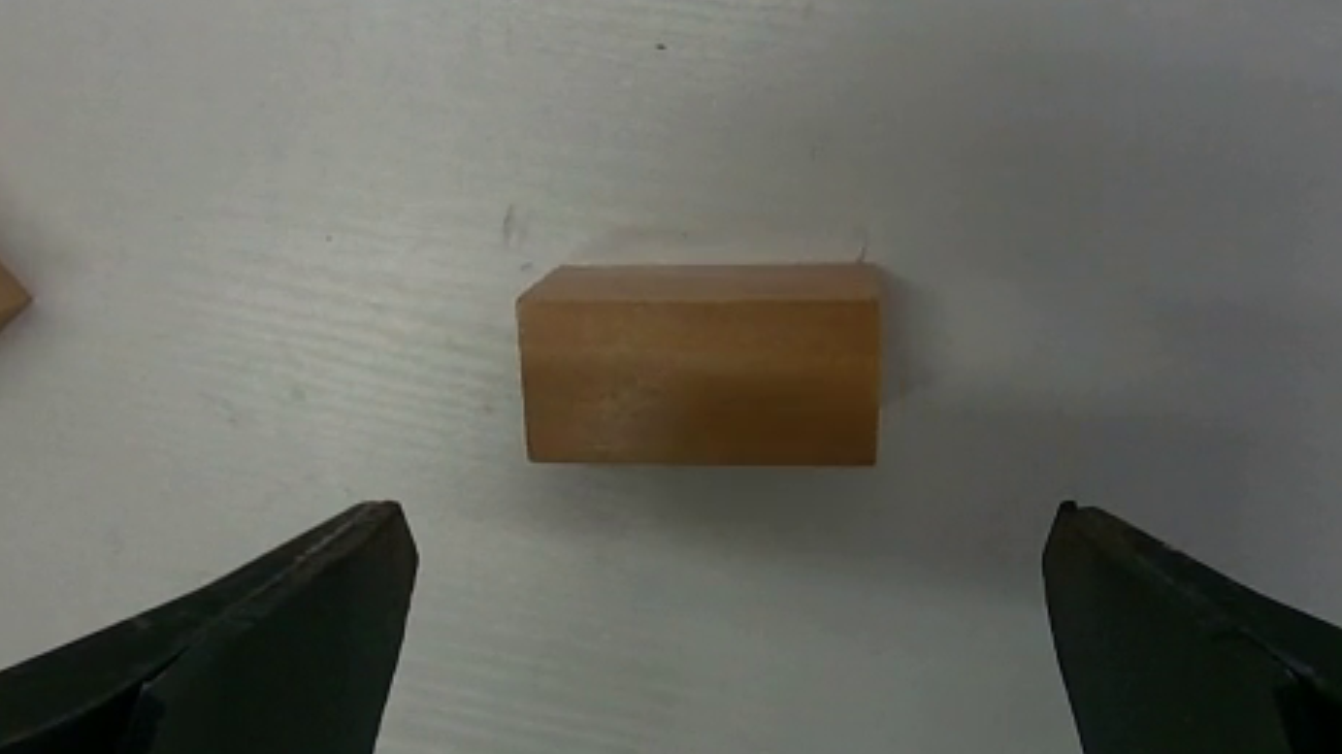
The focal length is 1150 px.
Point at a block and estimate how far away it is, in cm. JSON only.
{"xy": [656, 362], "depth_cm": 15.7}
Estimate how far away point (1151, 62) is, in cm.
16.3
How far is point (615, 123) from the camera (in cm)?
17.2
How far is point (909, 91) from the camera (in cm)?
16.7
